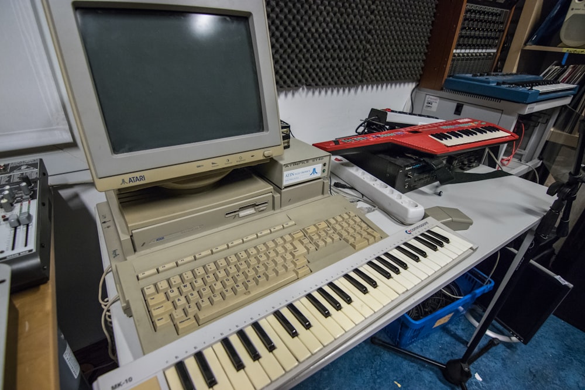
From the image, estimate how long the blue keyboard instrument really is. (in centimeters)

41.7 cm

Identify the one closer to the camera: the blue plastic crate or the keyboard key seen at (x=266, y=356).

the keyboard key

Need depth of the blue keyboard instrument from the camera. (in centimeters)

106.6 cm

